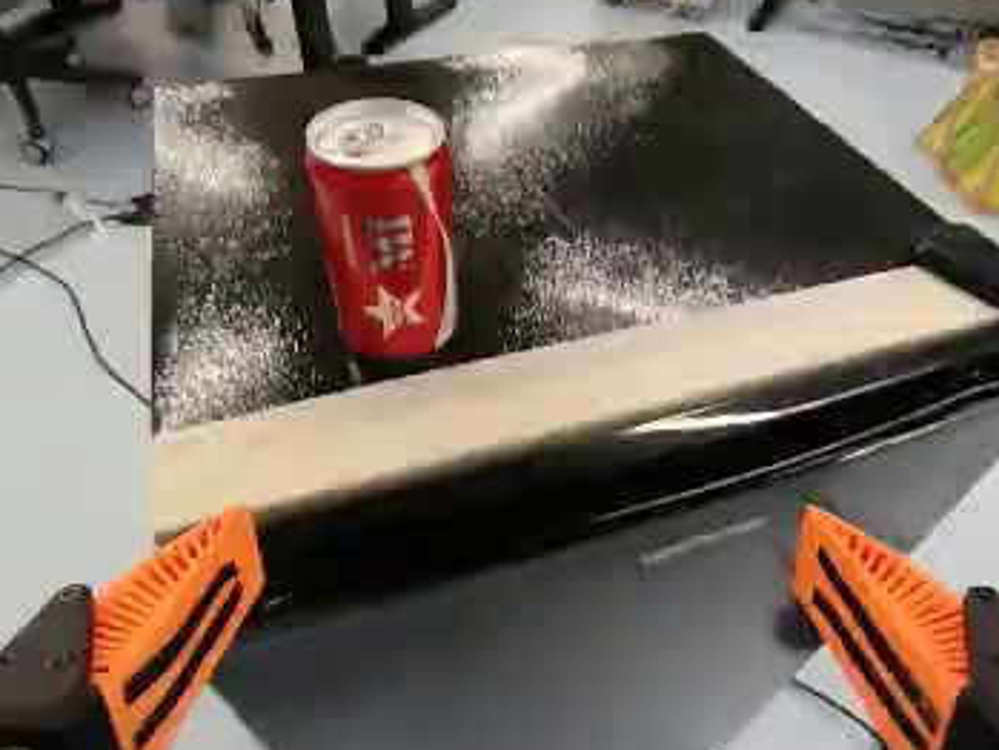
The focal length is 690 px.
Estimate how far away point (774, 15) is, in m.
2.933
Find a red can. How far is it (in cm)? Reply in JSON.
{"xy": [385, 230], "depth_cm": 28.2}
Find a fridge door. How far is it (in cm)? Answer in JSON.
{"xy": [528, 668], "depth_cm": 39.6}
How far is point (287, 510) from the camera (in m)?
0.275
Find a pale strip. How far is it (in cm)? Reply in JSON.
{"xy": [585, 399], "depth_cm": 31.6}
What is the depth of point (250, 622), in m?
0.275
